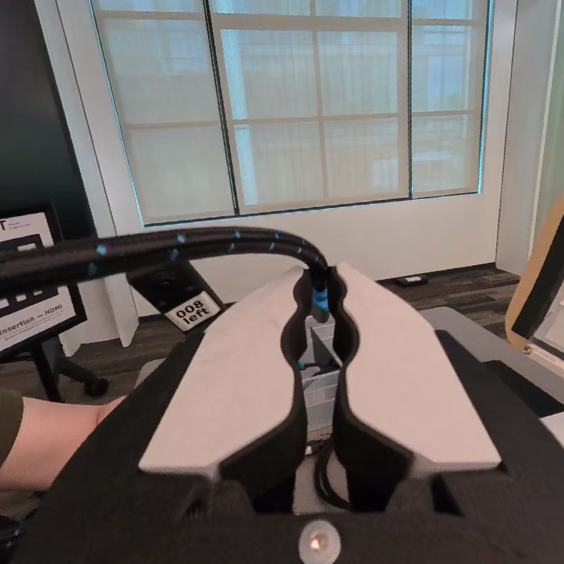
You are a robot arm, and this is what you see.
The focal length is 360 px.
The spot at pixel (547, 16) is at a depth of 8.4ft.
Measured point to point, the spot at pixel (127, 289) and the spot at pixel (273, 310) are 9.8ft apart.
The depth at the spot at pixel (86, 39) is 8.3ft.
The spot at pixel (435, 170) appears at a camera distance of 10.4ft.
Comparing the spot at pixel (273, 310) and the spot at pixel (350, 12), the smaller distance from the camera belongs to the spot at pixel (273, 310).
The direct distance between the spot at pixel (86, 39) and the spot at pixel (546, 202) works out to 12.3ft.
The z-distance from the camera to the spot at pixel (546, 202) is 9.9ft.
